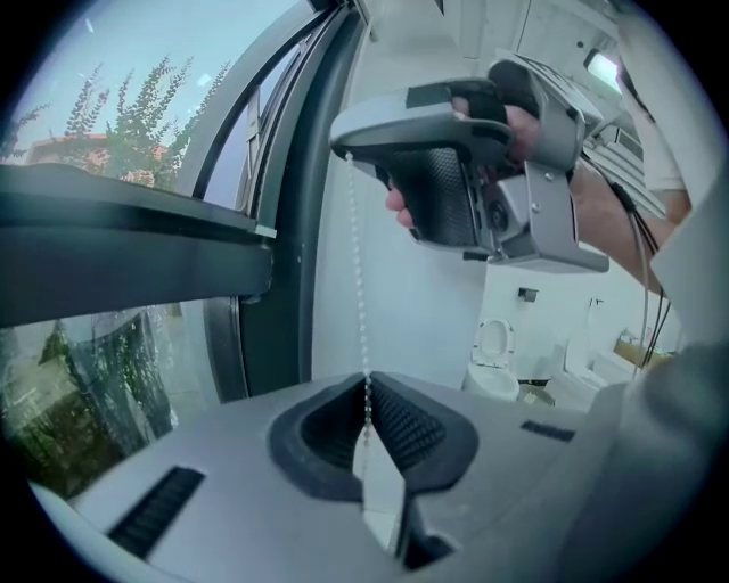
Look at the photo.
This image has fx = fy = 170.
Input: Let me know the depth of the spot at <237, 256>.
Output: Estimated at 17.3 cm.
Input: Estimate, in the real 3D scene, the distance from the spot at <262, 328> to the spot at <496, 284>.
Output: That's roughly 189.8 cm.
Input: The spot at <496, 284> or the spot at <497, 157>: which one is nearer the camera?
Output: The spot at <497, 157> is in front.
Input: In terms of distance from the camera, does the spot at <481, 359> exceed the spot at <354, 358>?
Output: Yes.
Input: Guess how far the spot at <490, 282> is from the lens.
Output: The camera is 147.0 cm from the spot at <490, 282>.
